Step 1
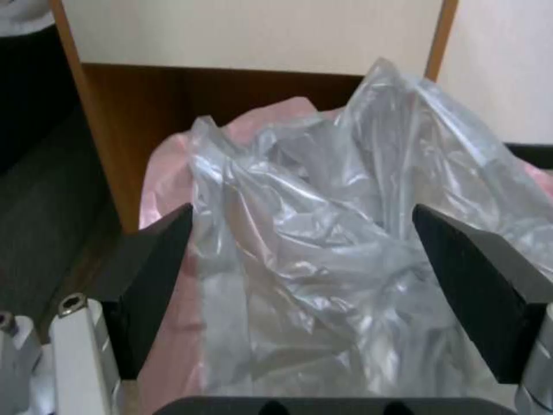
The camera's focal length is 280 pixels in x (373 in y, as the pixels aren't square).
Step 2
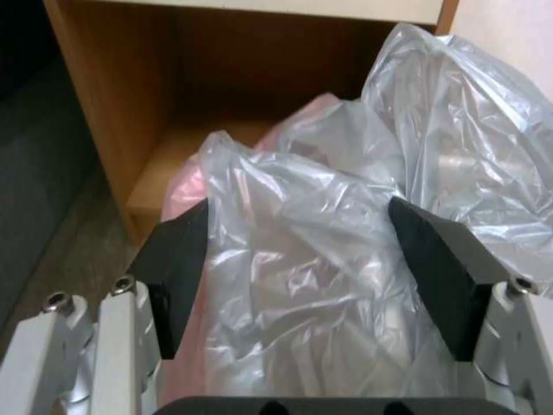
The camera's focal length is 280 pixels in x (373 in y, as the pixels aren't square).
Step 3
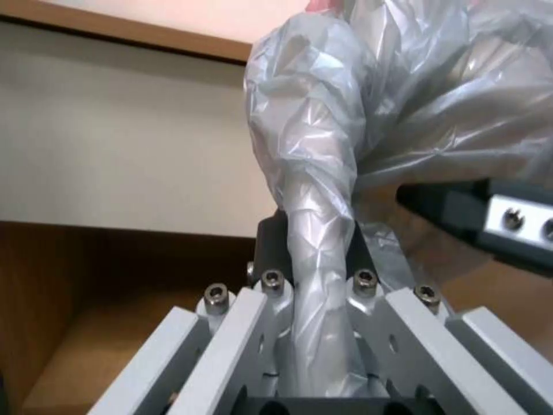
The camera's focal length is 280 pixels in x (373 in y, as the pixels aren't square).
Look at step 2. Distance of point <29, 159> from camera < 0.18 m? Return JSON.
{"estimate": false}

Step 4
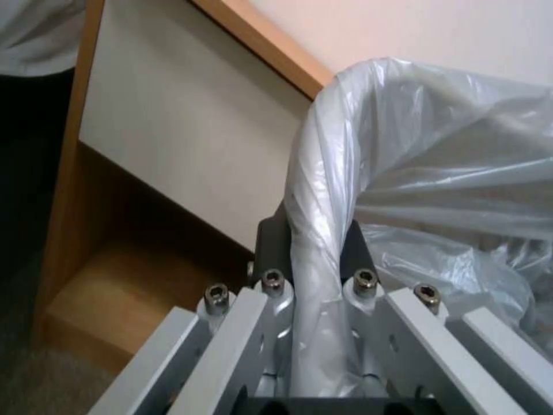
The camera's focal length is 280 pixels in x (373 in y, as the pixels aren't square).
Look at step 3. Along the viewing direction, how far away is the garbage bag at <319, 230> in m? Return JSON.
{"estimate_m": 0.11}

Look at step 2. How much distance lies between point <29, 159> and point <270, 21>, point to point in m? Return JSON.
{"estimate_m": 0.42}

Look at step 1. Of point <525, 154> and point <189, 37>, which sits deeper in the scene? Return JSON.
{"estimate": "point <525, 154>"}

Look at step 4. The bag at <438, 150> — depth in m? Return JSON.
{"estimate_m": 0.14}

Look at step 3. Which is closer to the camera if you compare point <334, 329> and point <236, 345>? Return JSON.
{"estimate": "point <236, 345>"}

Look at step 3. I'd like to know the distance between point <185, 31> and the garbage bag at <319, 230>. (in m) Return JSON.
{"estimate_m": 0.20}

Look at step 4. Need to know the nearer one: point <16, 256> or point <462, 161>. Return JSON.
{"estimate": "point <462, 161>"}

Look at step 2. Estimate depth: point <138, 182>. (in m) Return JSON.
{"estimate_m": 0.43}

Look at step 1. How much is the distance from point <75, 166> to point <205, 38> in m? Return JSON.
{"estimate_m": 0.35}

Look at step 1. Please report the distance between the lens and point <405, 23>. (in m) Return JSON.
{"estimate_m": 0.26}

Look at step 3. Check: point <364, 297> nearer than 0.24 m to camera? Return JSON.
{"estimate": true}

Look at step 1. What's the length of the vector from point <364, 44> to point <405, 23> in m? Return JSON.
{"estimate_m": 0.04}

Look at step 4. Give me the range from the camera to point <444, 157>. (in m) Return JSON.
{"estimate_m": 0.15}

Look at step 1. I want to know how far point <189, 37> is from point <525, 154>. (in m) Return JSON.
{"estimate_m": 0.78}

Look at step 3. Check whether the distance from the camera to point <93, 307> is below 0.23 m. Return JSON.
{"estimate": false}

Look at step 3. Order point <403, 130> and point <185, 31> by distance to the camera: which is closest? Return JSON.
{"estimate": "point <403, 130>"}

